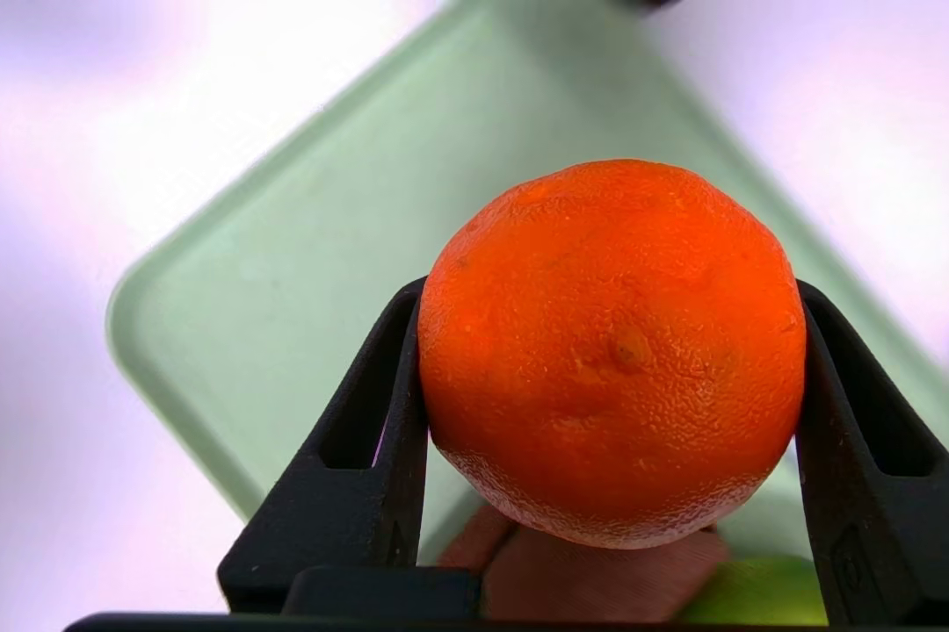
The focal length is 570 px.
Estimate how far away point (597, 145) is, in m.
0.26
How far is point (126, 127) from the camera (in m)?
0.26
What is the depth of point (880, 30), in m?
0.28
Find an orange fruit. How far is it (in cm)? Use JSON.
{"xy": [612, 323], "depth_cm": 8.0}
